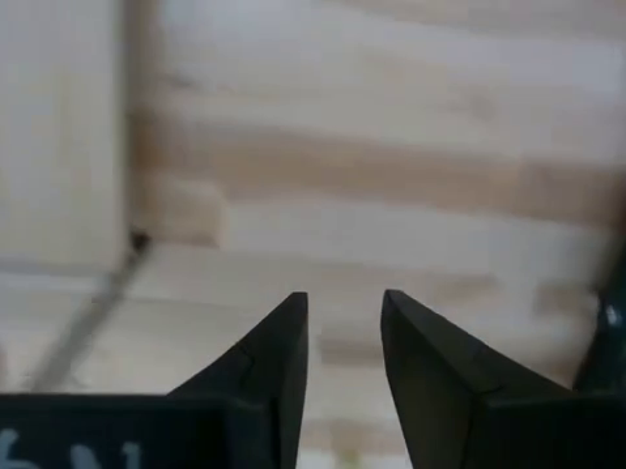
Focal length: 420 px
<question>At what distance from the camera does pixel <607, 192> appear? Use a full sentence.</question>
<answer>Measured from the camera, pixel <607, 192> is 29.8 cm away.</answer>
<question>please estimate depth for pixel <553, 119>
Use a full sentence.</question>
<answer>From the look of it, pixel <553, 119> is 27.4 cm from the camera.</answer>
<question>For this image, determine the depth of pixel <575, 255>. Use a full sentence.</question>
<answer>Measured from the camera, pixel <575, 255> is 31.4 cm away.</answer>
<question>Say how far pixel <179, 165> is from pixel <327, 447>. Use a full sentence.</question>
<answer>Going straight from pixel <179, 165> to pixel <327, 447> covers 26.5 cm.</answer>
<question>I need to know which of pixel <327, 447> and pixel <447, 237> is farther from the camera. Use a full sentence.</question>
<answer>Ranking pixel <327, 447> and pixel <447, 237> by depth, the farther comes out as pixel <327, 447>.</answer>
